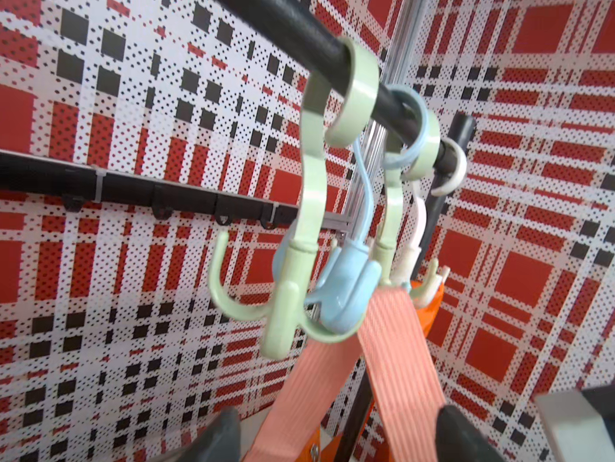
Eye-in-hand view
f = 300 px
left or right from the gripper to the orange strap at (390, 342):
Right
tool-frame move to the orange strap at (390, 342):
1.2 inches to the right, then 1.4 inches down, then 2.9 inches forward
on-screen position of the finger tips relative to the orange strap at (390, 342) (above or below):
Below
